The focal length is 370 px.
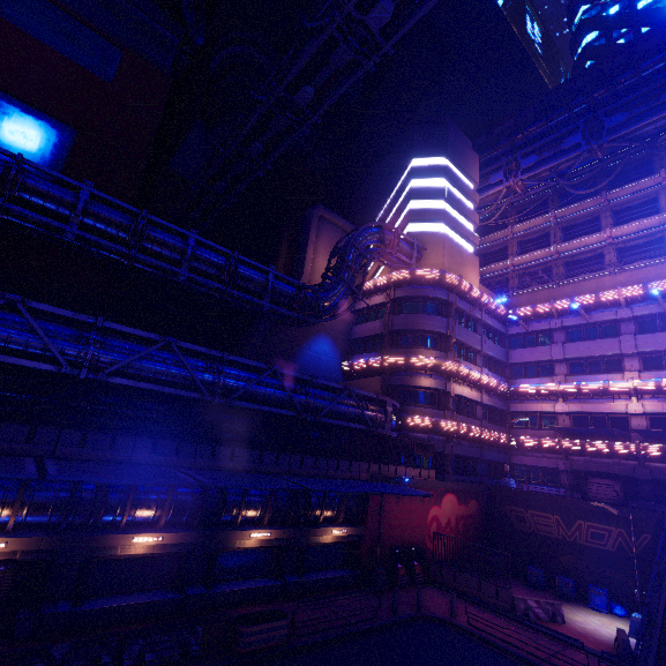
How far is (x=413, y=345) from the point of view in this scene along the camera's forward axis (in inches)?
1221

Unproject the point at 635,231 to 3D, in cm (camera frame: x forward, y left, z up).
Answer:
(3859, -3049, 1023)

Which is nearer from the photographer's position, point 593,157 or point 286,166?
point 593,157

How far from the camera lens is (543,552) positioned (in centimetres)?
2675

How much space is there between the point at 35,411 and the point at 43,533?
4.34 m

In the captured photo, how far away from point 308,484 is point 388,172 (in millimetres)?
34643

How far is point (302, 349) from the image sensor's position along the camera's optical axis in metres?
32.1

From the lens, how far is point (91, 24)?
27.3 m

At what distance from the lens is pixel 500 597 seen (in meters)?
20.5

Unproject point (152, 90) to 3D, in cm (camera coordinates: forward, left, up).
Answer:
(2965, 1462, 1963)

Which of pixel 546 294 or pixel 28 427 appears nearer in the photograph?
pixel 28 427

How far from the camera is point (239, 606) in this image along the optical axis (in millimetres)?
16153

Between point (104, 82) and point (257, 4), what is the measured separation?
31378mm

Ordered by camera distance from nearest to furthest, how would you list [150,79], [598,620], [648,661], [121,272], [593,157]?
1. [648,661]
2. [598,620]
3. [150,79]
4. [121,272]
5. [593,157]

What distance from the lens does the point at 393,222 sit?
3703 centimetres

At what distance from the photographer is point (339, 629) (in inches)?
608

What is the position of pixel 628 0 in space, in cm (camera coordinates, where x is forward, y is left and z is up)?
(6674, -5119, 5765)

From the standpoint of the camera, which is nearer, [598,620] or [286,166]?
[598,620]

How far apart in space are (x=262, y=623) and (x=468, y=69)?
260 ft

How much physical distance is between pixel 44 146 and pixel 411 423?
32.1 metres

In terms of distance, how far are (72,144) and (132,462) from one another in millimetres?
23502

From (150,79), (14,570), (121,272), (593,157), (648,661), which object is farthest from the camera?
(593,157)

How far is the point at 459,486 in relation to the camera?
92.2ft
